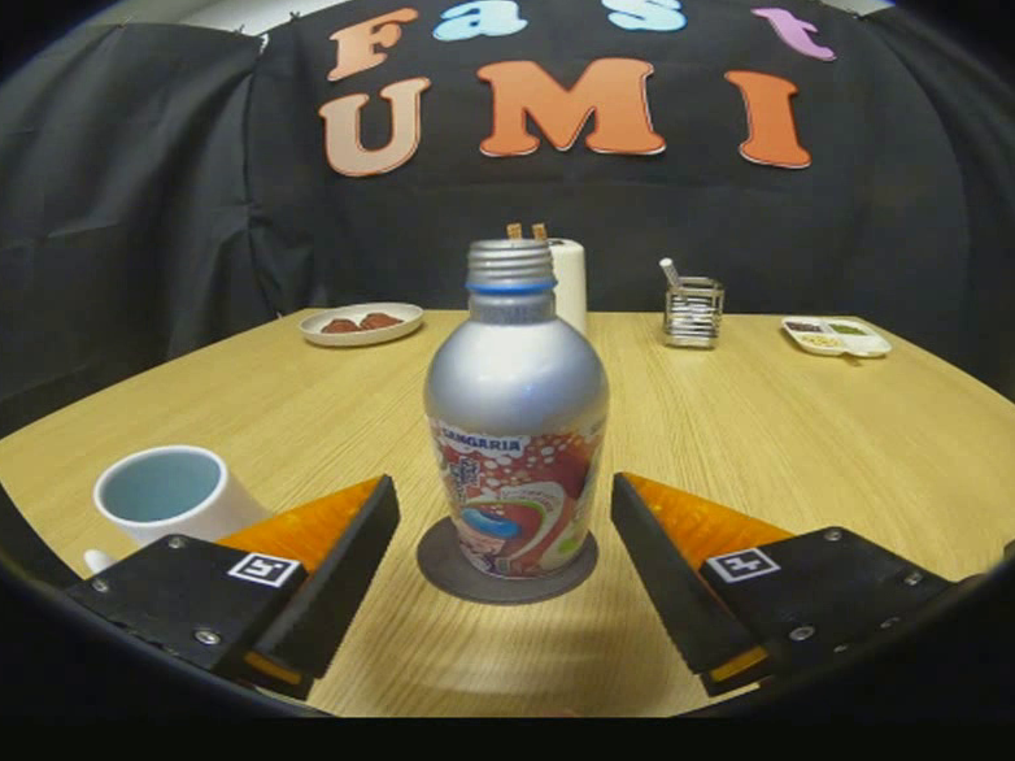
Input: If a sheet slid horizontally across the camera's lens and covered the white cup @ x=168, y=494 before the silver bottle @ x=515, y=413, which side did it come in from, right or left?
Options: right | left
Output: left
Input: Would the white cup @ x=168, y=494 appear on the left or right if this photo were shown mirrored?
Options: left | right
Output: right
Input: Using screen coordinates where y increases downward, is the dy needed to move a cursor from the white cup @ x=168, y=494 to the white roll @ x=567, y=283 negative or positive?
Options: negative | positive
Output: negative
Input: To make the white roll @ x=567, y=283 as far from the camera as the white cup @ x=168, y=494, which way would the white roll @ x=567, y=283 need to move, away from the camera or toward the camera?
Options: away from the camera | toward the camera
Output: toward the camera
